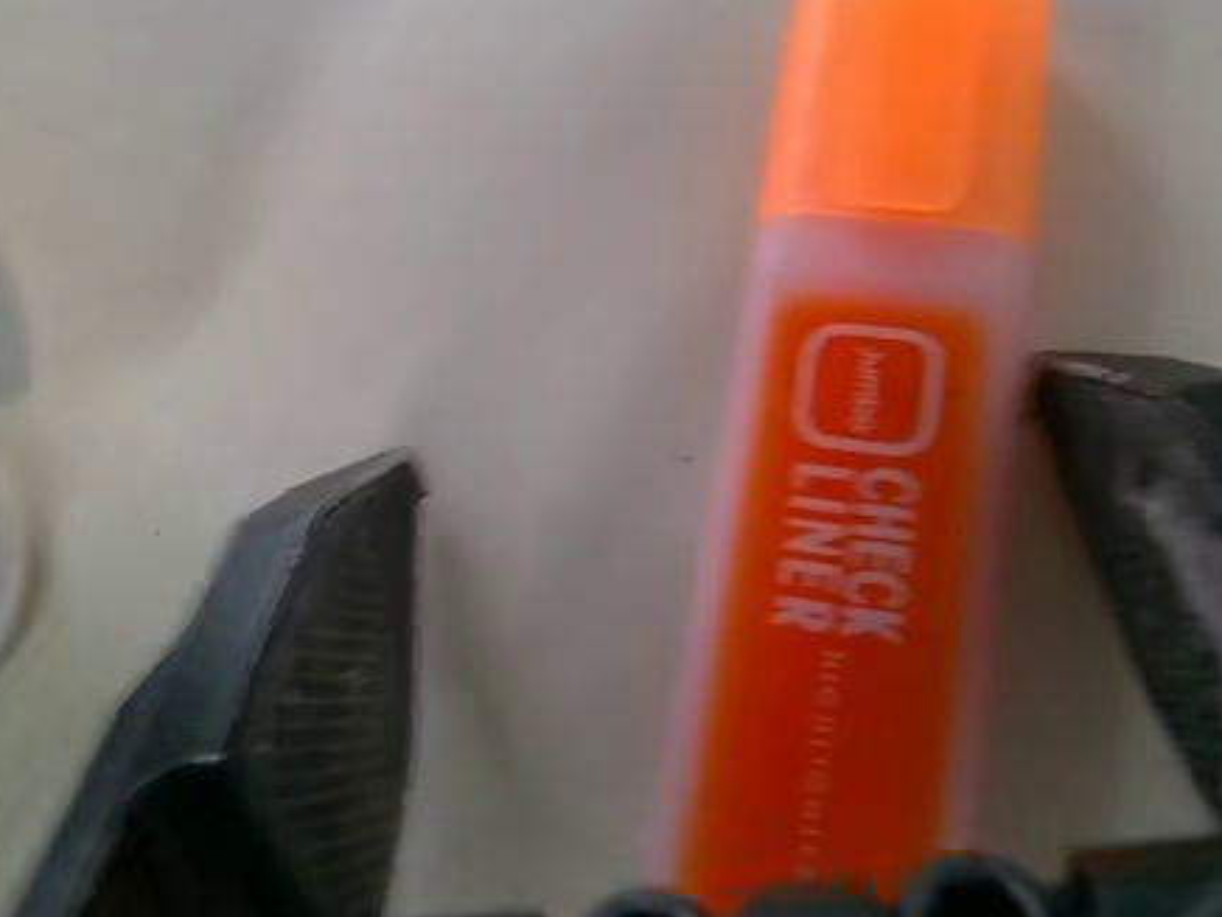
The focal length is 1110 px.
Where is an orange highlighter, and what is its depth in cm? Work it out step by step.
Position in the image: (873, 430)
Endpoints: (733, 406), (1011, 438)
Size in pixels = sqrt((1011 - 733)^2 + (438 - 406)^2) = 280 px
Physical size ≈ 2.3 cm
Depth = focal length * physical size / size in pixels = 1110 * 2.3 / 280 = 9.1 cm
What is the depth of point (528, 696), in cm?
10.2
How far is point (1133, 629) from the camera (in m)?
0.083
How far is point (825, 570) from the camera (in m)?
0.088
